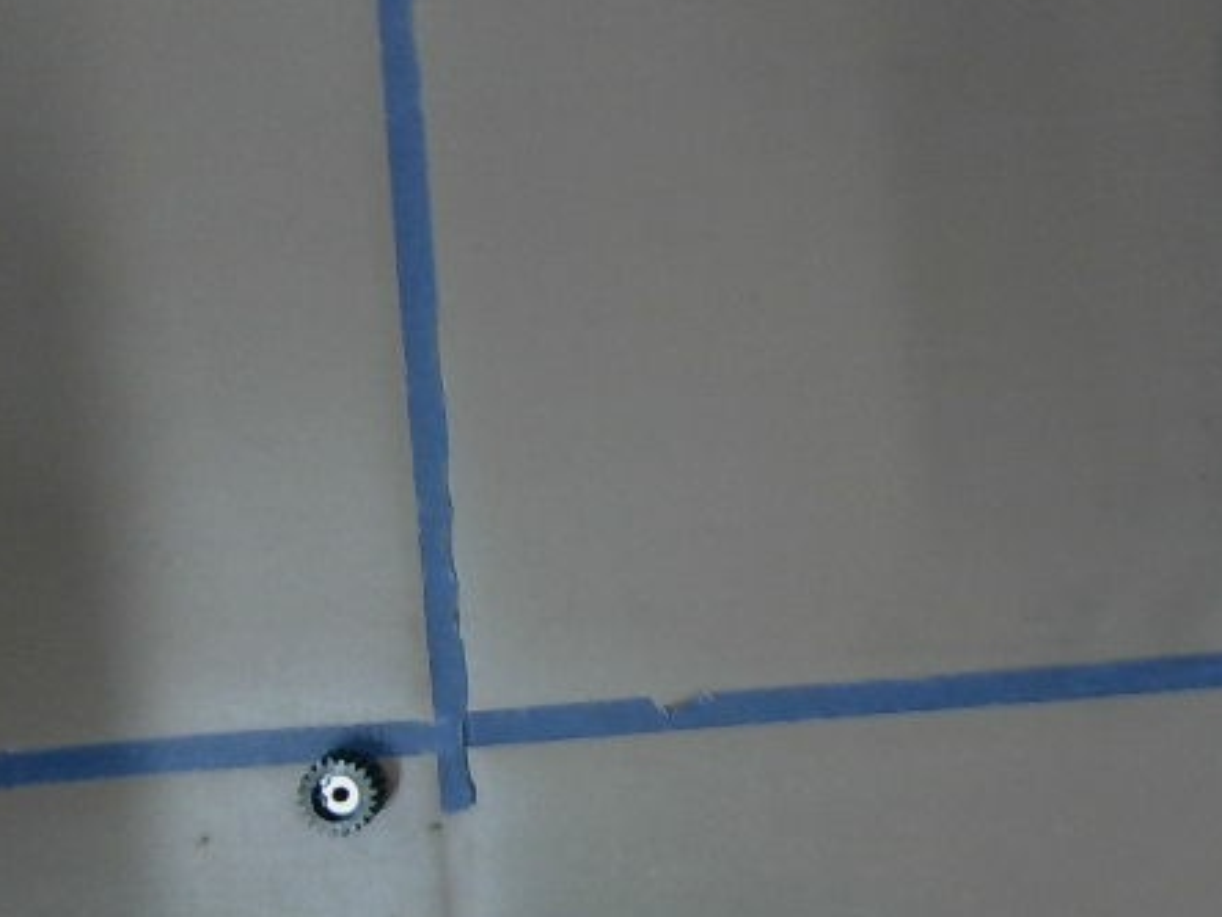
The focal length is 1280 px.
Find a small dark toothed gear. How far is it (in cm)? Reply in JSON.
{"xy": [345, 783], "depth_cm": 34.9}
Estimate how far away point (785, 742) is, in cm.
35.1
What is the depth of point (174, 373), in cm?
34.1
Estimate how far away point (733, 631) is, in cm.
34.9
